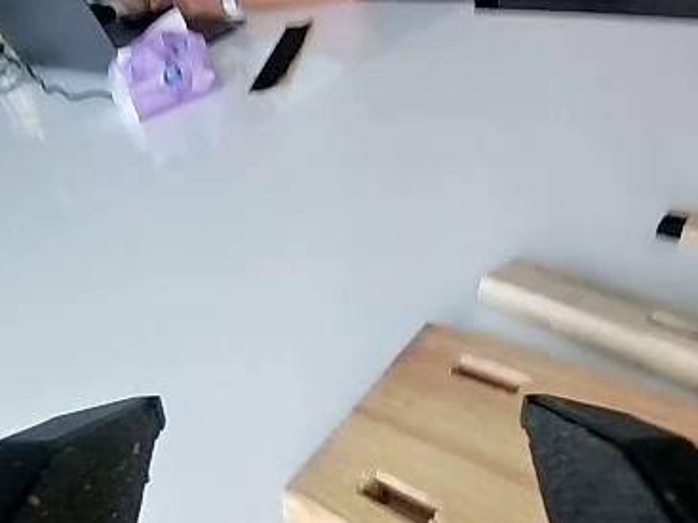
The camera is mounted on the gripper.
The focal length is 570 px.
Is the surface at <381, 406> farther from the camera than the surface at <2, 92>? no
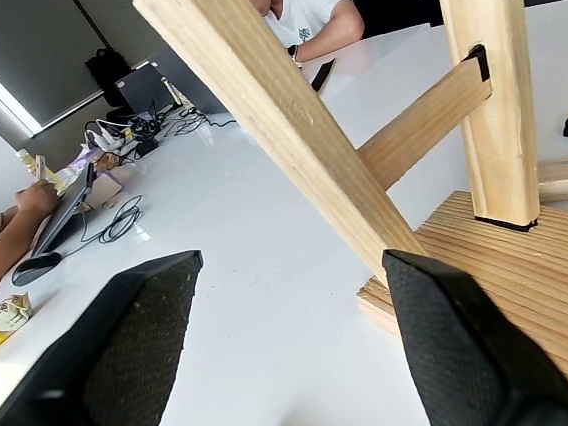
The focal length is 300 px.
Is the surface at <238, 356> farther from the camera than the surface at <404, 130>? yes
